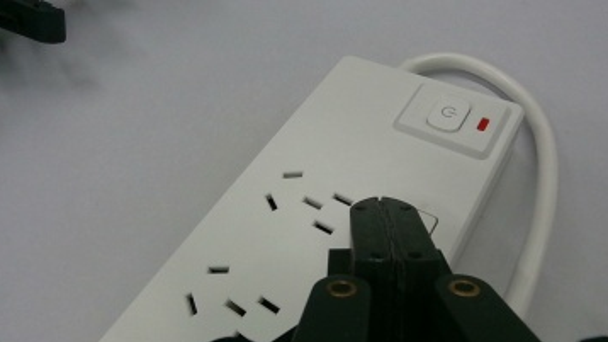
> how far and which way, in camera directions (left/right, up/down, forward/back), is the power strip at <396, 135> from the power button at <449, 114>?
0.8in to the left, then 0.3in down, then 0.1in forward.
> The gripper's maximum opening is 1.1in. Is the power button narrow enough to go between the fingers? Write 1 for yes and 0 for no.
1
